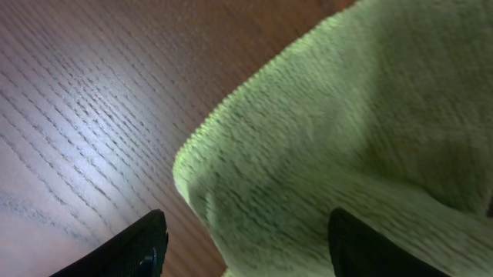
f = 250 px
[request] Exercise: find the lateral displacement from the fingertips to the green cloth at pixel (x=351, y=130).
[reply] Right: 5.6 centimetres
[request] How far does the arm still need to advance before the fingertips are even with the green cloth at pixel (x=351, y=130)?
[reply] Approx. 4.8 centimetres
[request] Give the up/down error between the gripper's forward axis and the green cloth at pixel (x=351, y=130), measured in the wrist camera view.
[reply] Up: 2.0 centimetres
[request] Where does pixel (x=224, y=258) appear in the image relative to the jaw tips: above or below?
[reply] Below
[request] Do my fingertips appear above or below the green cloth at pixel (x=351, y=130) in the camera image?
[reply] Below
